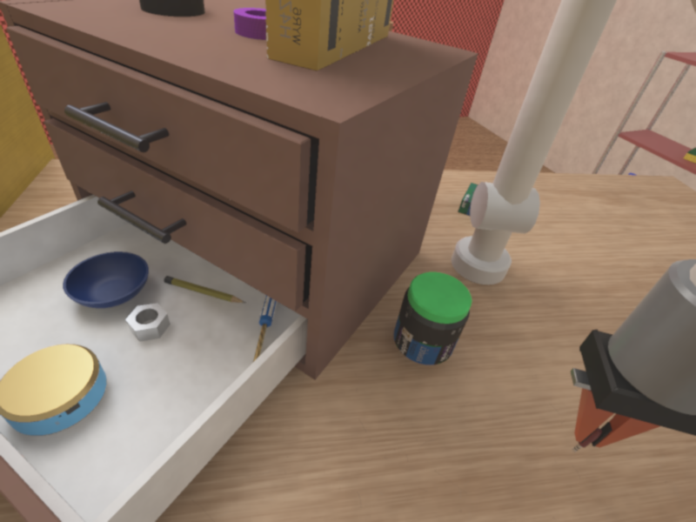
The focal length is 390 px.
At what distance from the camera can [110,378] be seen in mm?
421

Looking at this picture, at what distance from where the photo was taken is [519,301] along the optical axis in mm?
609

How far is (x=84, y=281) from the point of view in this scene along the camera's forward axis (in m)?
0.504

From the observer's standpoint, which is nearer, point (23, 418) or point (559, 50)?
point (23, 418)

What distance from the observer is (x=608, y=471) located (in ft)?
1.388

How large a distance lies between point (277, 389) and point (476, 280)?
0.351 m

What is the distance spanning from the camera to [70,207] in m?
0.533

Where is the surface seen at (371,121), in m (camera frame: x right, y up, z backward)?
(0.018, 0.107, -0.303)

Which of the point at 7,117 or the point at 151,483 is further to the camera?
the point at 7,117

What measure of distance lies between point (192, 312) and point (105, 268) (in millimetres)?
139

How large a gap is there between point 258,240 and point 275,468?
226 mm

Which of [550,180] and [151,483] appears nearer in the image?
[151,483]

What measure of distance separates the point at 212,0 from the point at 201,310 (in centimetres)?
42.4

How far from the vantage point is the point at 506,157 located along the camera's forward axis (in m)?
0.528

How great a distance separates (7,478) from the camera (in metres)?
0.274

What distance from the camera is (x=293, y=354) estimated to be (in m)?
0.443

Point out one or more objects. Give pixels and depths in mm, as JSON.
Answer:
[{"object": "screwdriver", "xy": [265, 321], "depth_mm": 484}, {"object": "bowl", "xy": [106, 279], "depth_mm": 521}, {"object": "pencil", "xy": [202, 290], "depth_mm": 519}, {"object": "jar", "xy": [431, 317], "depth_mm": 445}]

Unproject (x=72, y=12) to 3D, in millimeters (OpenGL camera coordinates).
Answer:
(-287, 259, -410)
